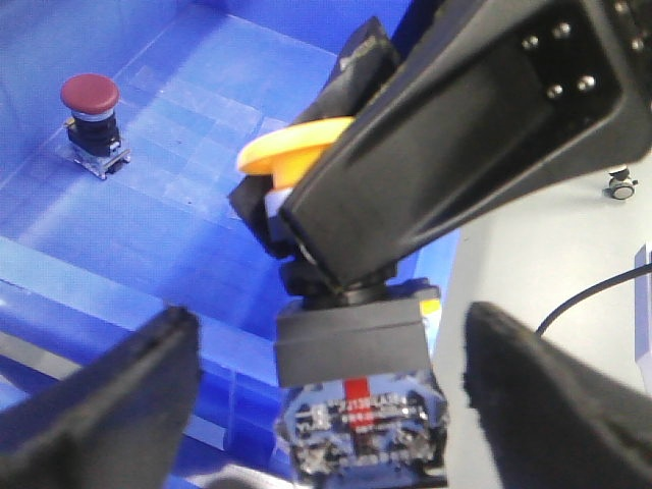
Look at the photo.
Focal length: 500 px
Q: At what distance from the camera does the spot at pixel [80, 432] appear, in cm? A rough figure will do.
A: The spot at pixel [80, 432] sits about 7 cm away.
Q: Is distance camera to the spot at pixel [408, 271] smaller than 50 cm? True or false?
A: true
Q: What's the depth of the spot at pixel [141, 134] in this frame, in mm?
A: I'd say 441 mm.
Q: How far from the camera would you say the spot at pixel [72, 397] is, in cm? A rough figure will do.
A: Maybe 7 cm.
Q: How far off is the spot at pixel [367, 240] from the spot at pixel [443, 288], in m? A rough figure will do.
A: About 0.13 m apart.
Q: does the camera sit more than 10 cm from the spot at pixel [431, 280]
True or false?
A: true
